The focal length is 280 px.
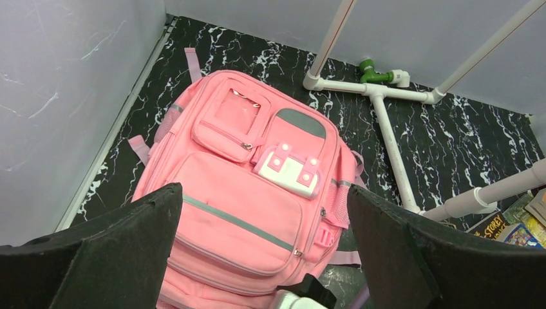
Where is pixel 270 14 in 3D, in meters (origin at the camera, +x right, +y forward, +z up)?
(0.007, 0.728, 0.375)

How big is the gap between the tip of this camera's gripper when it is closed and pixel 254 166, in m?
0.349

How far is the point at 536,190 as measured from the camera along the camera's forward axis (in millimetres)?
710

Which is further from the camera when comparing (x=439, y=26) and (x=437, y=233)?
(x=439, y=26)

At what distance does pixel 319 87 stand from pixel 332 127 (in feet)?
0.577

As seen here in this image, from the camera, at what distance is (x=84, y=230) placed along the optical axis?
0.274 feet

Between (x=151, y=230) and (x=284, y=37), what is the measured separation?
2.511 feet

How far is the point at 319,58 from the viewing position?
0.629 m

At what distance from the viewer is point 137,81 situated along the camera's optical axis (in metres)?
0.614

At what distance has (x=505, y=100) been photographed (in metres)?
0.855

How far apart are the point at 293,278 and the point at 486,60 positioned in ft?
2.607

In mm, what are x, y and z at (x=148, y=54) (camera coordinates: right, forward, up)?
(-290, 672, 250)

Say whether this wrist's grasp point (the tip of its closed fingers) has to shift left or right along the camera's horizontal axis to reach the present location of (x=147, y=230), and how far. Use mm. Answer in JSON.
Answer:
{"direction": "left", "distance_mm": 45}

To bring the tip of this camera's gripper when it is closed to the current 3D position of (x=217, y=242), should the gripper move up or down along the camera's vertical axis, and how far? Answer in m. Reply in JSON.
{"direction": "down", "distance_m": 0.102}

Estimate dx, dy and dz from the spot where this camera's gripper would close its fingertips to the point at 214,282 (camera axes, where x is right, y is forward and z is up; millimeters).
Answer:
(-72, 235, -156)

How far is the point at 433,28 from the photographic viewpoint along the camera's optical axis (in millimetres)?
701

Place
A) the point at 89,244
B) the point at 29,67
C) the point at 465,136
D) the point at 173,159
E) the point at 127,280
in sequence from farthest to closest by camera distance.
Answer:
the point at 465,136 > the point at 173,159 > the point at 29,67 > the point at 127,280 > the point at 89,244

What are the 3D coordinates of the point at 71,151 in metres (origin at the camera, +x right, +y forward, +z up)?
(-0.319, 0.446, 0.009)

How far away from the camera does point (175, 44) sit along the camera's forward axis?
2.286ft

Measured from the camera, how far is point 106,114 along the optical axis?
53.4cm

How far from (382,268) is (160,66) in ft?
2.195

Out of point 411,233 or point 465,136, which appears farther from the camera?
point 465,136

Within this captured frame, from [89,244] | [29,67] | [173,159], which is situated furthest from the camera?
[173,159]

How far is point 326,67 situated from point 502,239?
0.570 m

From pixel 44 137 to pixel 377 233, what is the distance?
17.95 inches

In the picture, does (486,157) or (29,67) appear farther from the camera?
(486,157)

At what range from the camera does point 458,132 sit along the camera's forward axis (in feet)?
2.511
